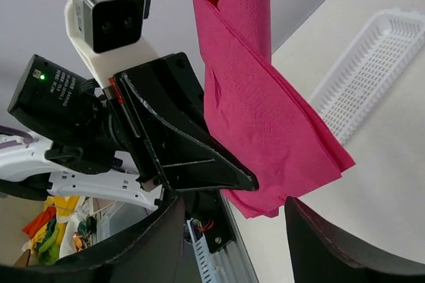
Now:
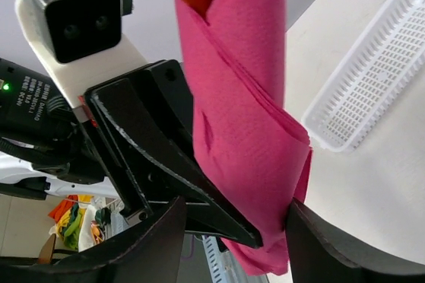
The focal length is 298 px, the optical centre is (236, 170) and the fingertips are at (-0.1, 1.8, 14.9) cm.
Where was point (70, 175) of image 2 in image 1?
[82, 161]
